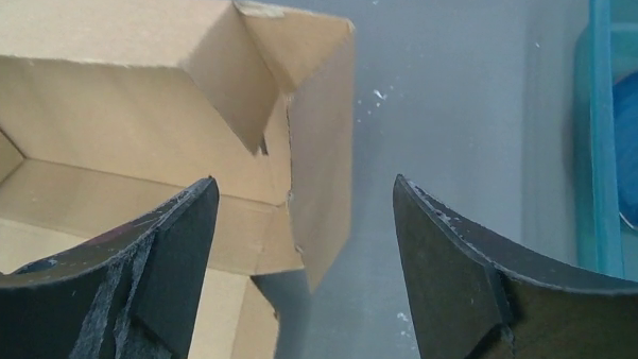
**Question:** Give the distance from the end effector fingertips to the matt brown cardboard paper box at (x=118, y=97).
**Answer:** 0.204 m

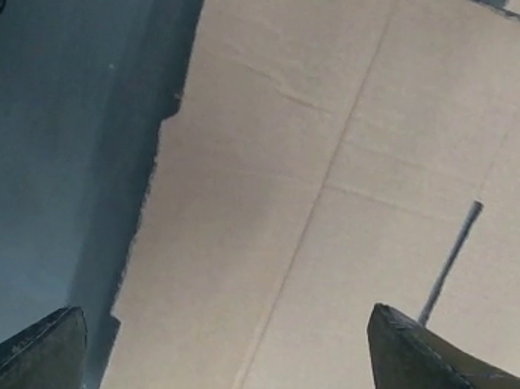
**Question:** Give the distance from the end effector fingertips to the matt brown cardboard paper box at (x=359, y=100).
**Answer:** 0.087 m

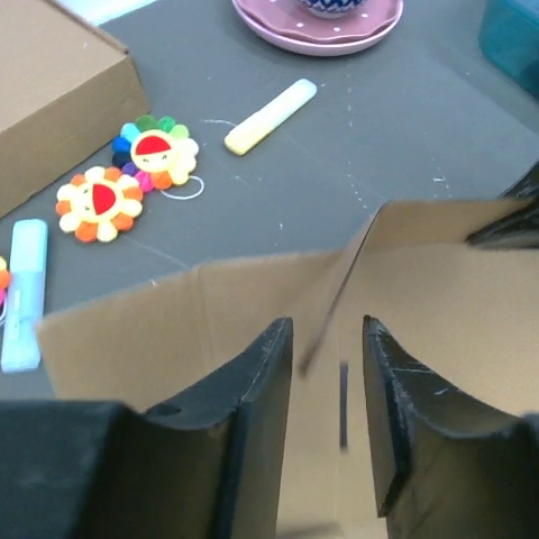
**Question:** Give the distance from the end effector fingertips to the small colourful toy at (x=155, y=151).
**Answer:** 0.299 m

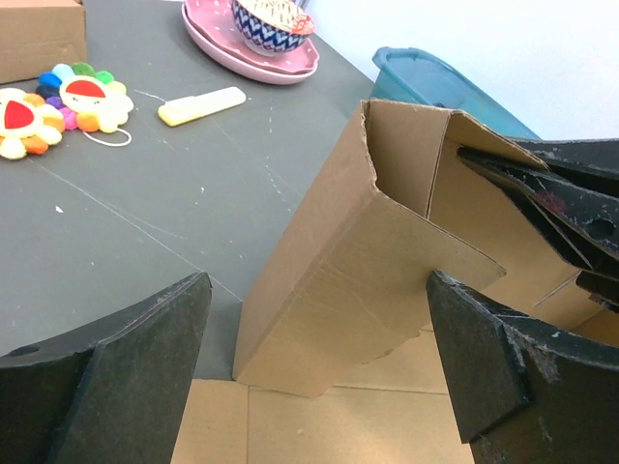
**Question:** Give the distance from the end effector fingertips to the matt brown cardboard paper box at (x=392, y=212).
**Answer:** 0.041 m

